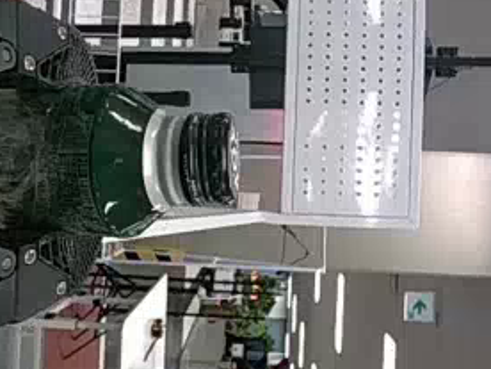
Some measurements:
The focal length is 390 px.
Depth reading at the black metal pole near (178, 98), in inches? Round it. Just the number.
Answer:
69
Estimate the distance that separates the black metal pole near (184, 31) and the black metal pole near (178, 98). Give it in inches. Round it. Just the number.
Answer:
12
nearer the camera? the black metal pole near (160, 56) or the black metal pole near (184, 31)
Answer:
black metal pole near (160, 56)
